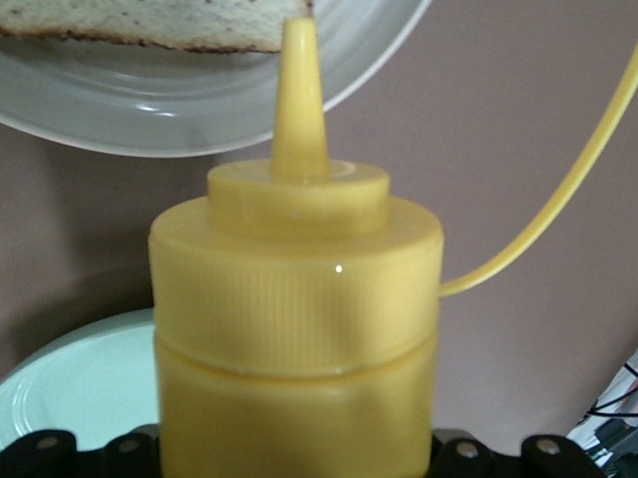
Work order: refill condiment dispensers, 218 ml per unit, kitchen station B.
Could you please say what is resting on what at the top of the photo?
A bread-like piece on a white plate
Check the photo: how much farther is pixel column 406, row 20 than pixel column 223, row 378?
9.3 cm, approximately.
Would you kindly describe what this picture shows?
A yellow squeeze bottle with a pointed nozzle stands out in front, with what looks like a piece of bread on a white plate above it, a pale green dish at the lower left and a curved yellow edge or cord at the right.
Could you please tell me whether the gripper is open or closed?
It is partly open, with its black jaws on either side of a yellow bottle.
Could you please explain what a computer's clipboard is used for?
It temporarily holds data that has been copied or cut so that it can be pasted elsewhere.
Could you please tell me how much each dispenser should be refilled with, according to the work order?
Each dispenser should be refilled with 218 ml.
